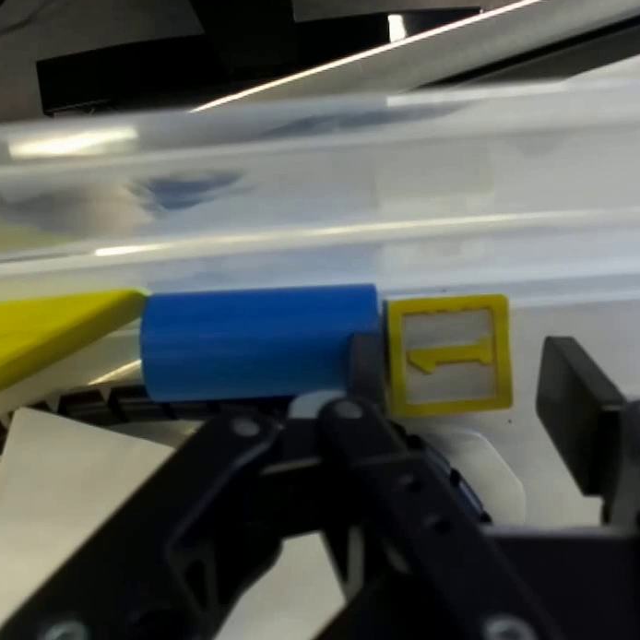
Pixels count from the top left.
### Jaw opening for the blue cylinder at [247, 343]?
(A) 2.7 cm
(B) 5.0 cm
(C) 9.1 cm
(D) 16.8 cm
(A)

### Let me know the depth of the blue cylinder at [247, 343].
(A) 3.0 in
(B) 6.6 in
(B)

